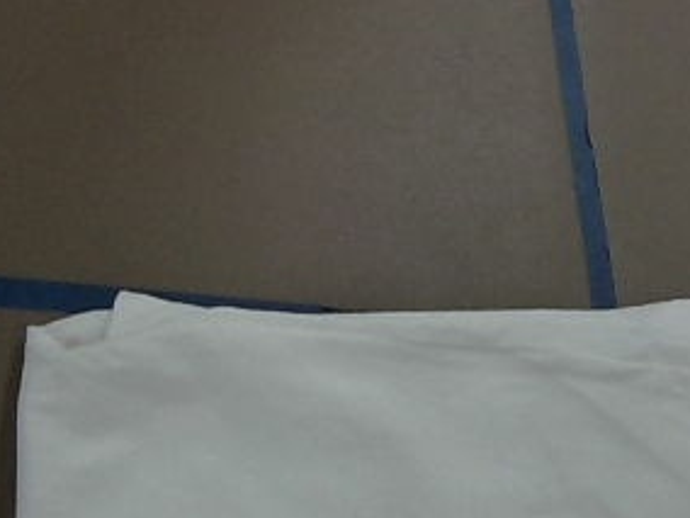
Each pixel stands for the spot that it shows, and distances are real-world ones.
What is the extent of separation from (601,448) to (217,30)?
0.647ft

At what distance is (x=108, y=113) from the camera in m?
0.381

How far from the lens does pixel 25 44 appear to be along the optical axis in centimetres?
38.4

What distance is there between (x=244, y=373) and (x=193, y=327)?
0.071ft

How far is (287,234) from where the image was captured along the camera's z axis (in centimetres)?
38.0

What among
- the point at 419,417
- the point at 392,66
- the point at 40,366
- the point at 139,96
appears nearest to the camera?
the point at 40,366

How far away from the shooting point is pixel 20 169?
1.196 feet

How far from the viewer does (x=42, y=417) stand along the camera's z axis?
13.10 inches

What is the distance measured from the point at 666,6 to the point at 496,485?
22.4 cm

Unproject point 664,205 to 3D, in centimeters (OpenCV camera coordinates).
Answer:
(12.0, -2.0, 42.7)

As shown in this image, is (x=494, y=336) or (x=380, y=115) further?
(x=380, y=115)

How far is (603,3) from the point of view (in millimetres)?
461

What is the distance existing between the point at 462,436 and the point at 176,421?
92 millimetres

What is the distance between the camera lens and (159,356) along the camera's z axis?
34.8 centimetres

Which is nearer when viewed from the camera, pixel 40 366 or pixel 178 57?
pixel 40 366

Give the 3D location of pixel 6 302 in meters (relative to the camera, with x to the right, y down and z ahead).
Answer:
(-0.104, 0.013, 0.346)

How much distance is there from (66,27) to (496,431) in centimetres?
20.1

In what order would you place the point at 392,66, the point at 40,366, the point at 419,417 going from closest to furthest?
the point at 40,366 → the point at 419,417 → the point at 392,66

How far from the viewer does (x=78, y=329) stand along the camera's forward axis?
1.139ft

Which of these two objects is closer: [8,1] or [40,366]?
[40,366]

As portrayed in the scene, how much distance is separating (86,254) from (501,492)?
15.2 cm

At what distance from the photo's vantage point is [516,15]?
0.445 meters

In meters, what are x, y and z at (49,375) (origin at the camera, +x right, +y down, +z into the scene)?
(-0.088, 0.035, 0.338)
